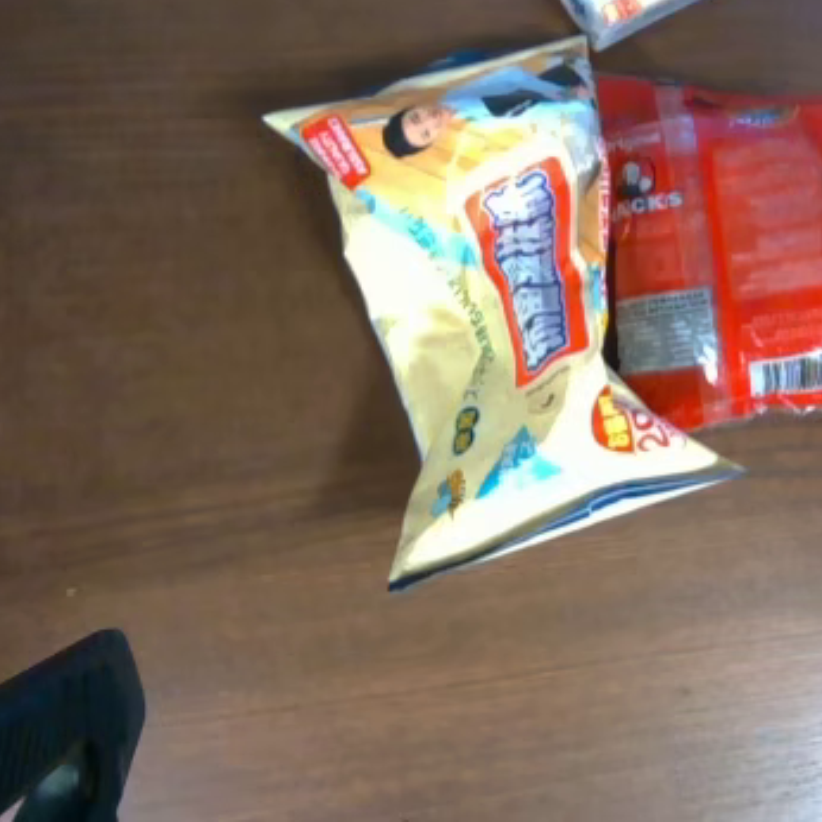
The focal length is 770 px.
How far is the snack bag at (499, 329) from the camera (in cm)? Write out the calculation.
Physical span: about 18.2 cm
Edge pixels: (418, 76), (565, 531)
Apparent span = sqrt((565 - 418)^2 + (531 - 76)^2) = 478 px
Distance = focal length * physical span / apparent span = 770 * 18.2 / 478 = 29.3 cm
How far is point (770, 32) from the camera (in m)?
0.361
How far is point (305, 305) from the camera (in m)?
0.326
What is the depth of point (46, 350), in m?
0.313
